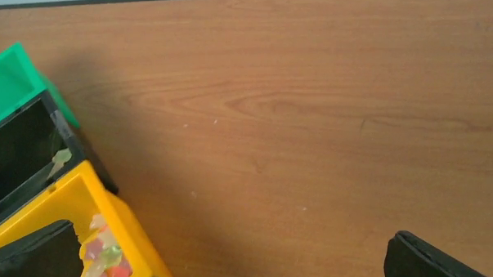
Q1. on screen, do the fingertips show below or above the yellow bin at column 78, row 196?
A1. Below

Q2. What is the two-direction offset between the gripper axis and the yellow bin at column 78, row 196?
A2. Left by 0.136 m; down by 0.097 m

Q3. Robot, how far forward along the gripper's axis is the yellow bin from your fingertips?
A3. 0.148 m

